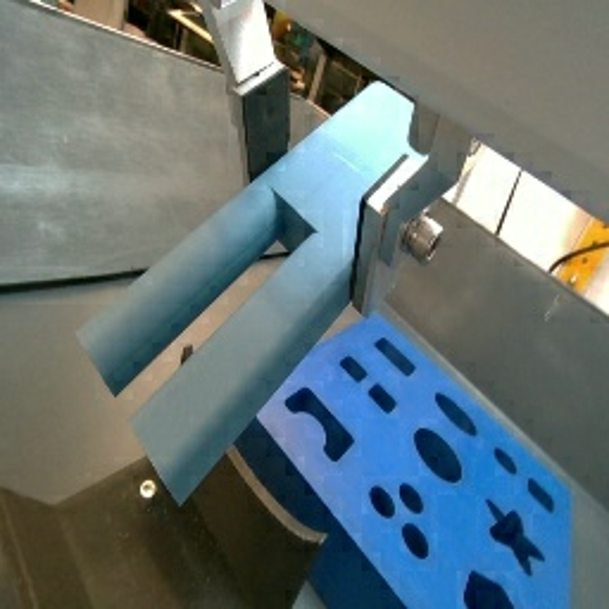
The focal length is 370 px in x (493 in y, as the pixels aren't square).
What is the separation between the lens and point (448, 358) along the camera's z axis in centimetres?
54.3

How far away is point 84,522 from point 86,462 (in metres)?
0.038

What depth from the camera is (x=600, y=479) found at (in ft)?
1.469

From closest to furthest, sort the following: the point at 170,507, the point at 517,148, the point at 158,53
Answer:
the point at 517,148, the point at 170,507, the point at 158,53

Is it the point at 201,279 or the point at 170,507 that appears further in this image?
the point at 170,507

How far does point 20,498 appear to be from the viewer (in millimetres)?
187

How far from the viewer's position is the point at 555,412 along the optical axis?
0.474 m

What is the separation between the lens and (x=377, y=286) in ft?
0.585

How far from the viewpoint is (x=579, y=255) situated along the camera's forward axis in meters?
0.500

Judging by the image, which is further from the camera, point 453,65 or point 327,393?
point 327,393

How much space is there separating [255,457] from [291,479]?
32 millimetres

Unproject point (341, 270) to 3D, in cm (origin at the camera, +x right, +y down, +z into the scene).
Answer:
(2.1, -1.2, 17.8)

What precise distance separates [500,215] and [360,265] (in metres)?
0.499

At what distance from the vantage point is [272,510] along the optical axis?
199 millimetres

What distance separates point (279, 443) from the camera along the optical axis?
0.808 ft

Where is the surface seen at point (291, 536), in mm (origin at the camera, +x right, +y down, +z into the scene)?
(-3, 89, 190)

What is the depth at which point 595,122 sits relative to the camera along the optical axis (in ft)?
0.261

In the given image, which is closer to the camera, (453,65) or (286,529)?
(453,65)

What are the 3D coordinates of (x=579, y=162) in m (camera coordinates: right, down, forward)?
(0.065, -0.024, 0.084)

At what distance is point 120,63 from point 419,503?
0.440 metres

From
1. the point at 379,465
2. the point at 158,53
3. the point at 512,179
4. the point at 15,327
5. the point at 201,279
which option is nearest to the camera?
the point at 201,279

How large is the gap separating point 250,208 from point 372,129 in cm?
8.6

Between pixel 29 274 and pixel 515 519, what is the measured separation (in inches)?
16.90
